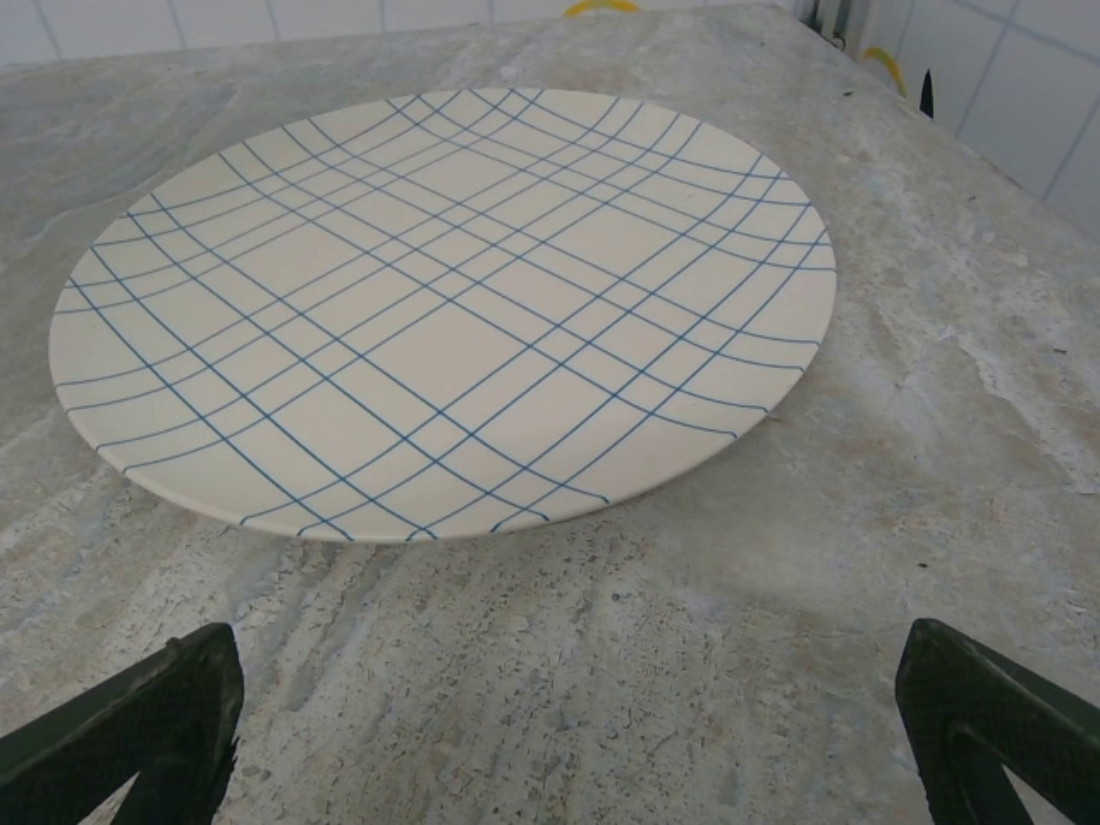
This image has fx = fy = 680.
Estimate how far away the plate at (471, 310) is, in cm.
20.1
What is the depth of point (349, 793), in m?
0.122
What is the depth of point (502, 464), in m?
0.167
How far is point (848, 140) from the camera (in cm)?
30.3
